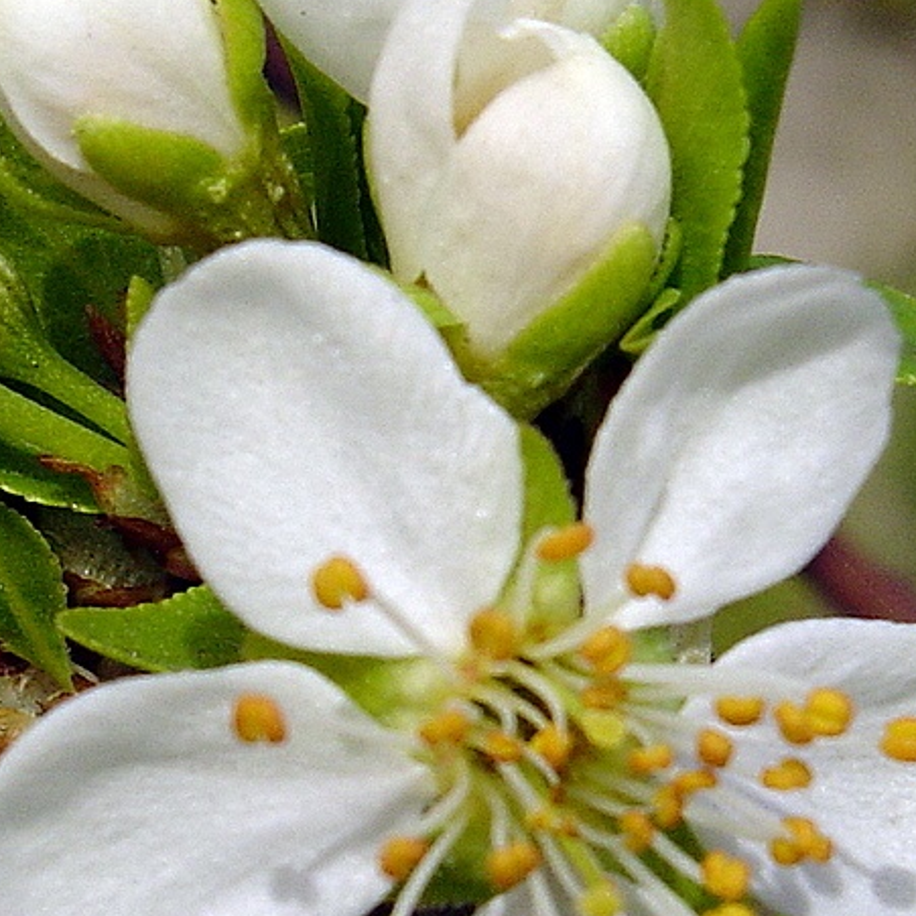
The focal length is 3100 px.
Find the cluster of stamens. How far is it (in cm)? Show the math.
Position in the image: (594, 787)
Edge pixels: (250, 693), (831, 860)
Size in pixels = √((831 - 250)² + (860 - 693)²) = 605 px
Actual size ≈ 1.4 cm
Distance = focal length × actual size / size in pixels = 3100 × 1.4 / 605 = 7.2 cm
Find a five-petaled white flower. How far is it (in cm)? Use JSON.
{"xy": [512, 726], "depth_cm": 7.2}
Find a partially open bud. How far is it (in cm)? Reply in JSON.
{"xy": [514, 181], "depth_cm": 6.9}
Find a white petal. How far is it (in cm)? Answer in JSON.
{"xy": [181, 837], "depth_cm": 6.7}
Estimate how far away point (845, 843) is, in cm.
7.2
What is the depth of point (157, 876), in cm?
6.7
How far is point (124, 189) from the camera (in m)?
0.074
